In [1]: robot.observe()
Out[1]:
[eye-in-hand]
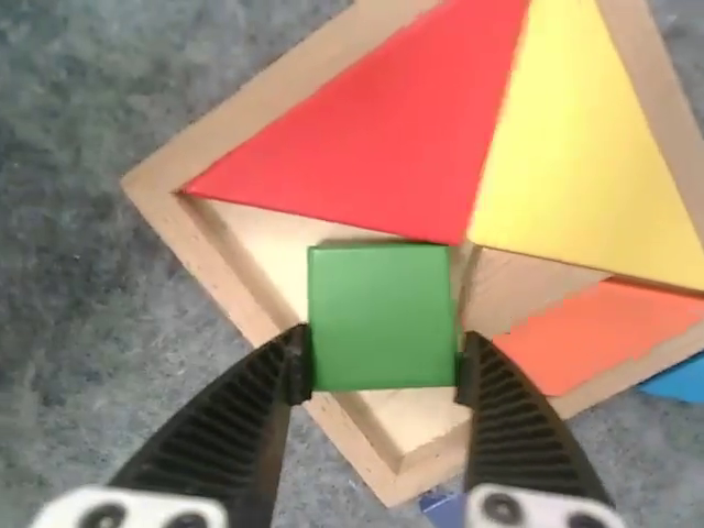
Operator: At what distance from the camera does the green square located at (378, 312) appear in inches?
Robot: Somewhere near 5 inches.
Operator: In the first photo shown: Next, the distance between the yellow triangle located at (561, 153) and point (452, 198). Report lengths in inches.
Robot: That's roughly 1 inch.
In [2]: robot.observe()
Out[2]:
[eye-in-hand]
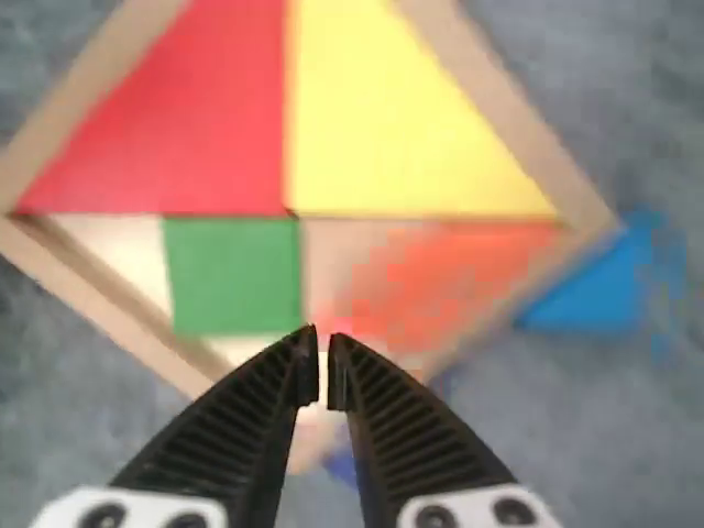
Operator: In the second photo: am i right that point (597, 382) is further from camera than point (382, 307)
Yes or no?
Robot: Yes.
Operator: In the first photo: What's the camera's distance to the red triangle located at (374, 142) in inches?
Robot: Around 5 inches.
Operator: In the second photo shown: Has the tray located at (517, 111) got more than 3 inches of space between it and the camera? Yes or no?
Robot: Yes.
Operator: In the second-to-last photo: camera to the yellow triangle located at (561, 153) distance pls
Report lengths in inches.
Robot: It's 5 inches away.
